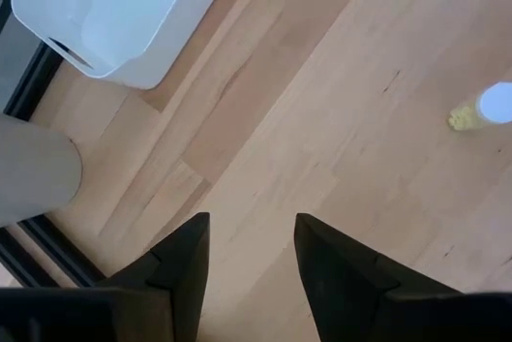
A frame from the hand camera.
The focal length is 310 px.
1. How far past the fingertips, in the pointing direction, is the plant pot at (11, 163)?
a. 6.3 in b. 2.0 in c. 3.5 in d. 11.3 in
a.
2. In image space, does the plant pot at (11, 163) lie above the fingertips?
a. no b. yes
b.
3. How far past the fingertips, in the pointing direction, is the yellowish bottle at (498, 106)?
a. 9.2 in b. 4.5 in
b.
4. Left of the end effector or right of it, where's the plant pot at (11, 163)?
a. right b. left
b.
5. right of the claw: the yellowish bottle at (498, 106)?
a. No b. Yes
b.
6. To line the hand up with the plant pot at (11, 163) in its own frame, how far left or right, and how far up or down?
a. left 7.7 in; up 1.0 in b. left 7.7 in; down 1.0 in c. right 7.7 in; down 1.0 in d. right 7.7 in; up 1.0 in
b.
